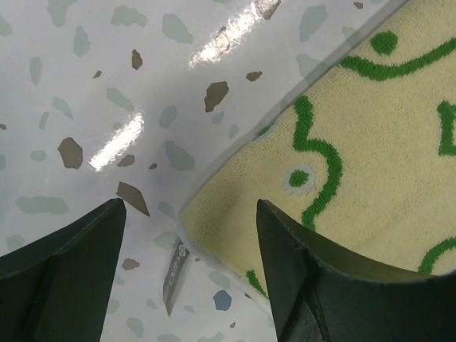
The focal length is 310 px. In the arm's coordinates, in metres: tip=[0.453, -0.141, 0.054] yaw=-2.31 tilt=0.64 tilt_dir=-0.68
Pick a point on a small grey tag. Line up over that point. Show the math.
Small grey tag: at (181, 254)
Going straight down, the gripper lands at: (195, 181)
Gap right in the picture ≈ -0.010 m
Gap up in the picture ≈ -0.048 m
Picture right, in the arm's axes = (cos(yaw), sin(yaw)) = (cos(-2.31), sin(-2.31)) = (-0.674, -0.739)
Picture up, in the arm's axes = (-sin(yaw), cos(yaw)) = (0.739, -0.674)
Move = gap right × picture right + gap up × picture up = -0.010 × (-0.674, -0.739) + (-0.048) × (0.739, -0.674) = (-0.029, 0.040) m
Goal = tip + move = (0.453, -0.141) + (-0.029, 0.040) = (0.424, -0.101) m
Distance to move = √((-0.029)² + 0.040²) = 0.049 m
Lined up before moving (within 0.02 m)? 0.049 ≥ 0.02, so no
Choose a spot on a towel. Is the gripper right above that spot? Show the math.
Towel: at (356, 161)
Going straight down, the gripper lands at: (195, 181)
Gap right in the picture ≈ 0.095 m
Gap up in the picture ≈ 0.013 m
Picture right, in the arm's axes = (cos(yaw), sin(yaw)) = (cos(-2.31), sin(-2.31)) = (-0.674, -0.739)
Picture up, in the arm's axes = (-sin(yaw), cos(yaw)) = (0.739, -0.674)
Move = gap right × picture right + gap up × picture up = 0.095 × (-0.674, -0.739) + 0.013 × (0.739, -0.674) = (-0.054, -0.079) m
Goal = tip + move = (0.453, -0.141) + (-0.054, -0.079) = (0.399, -0.220) m
Distance to move = √((-0.054)² + (-0.079)²) = 0.096 m
Lined up (within 0.02 m)? 0.096 ≥ 0.02, so no
